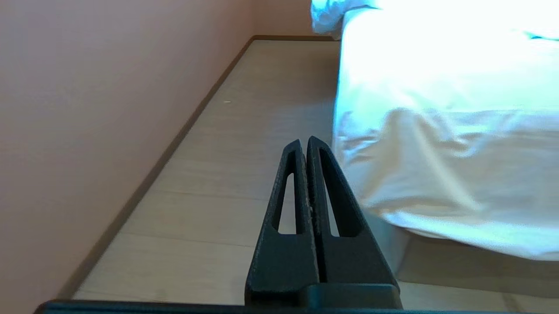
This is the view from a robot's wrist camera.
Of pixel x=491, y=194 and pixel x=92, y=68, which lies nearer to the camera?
pixel x=491, y=194
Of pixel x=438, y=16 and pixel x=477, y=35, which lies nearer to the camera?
pixel x=477, y=35
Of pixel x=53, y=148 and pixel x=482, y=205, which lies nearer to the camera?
pixel x=482, y=205
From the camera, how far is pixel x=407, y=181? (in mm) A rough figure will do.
498
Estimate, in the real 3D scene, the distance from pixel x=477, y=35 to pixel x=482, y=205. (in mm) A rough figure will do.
355
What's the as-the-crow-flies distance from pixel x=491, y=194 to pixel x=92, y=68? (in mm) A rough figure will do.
999
